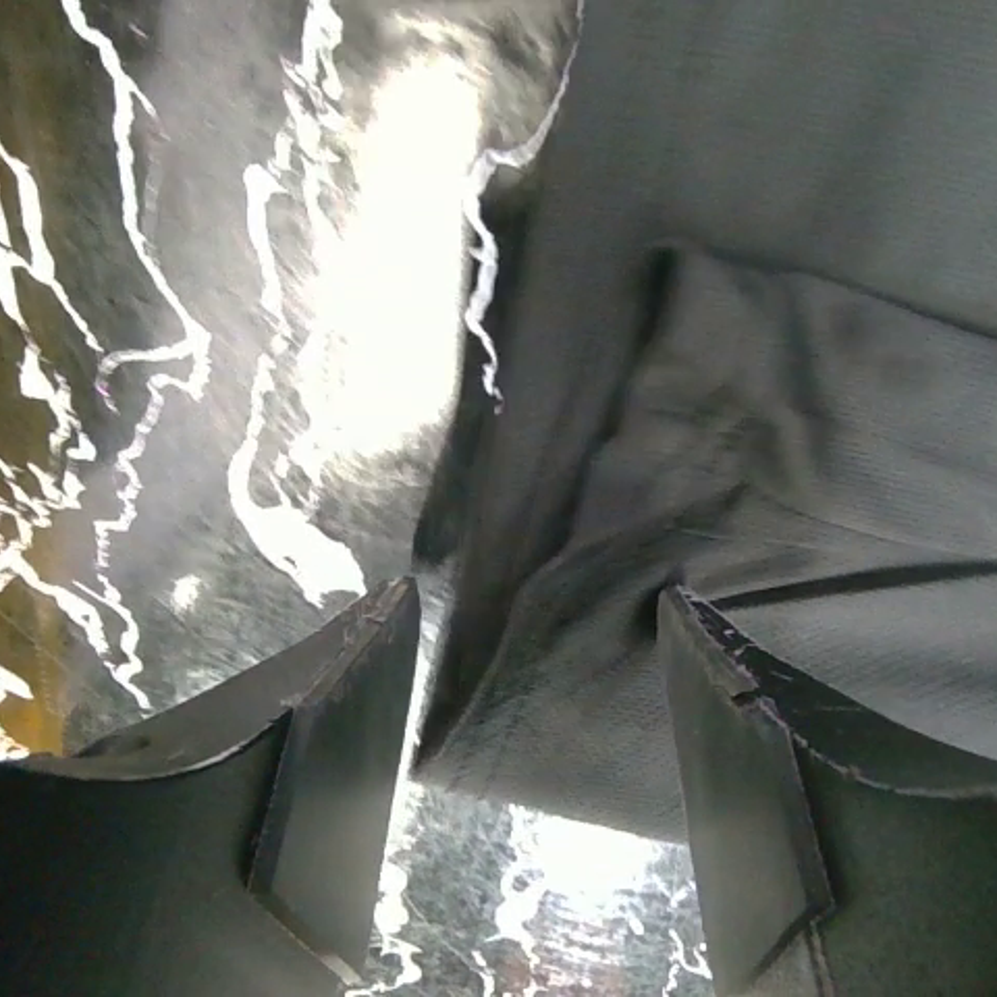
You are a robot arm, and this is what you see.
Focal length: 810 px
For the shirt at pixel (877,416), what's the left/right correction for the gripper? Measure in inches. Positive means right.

+2.1

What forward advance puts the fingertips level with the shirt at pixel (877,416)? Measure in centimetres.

1.0

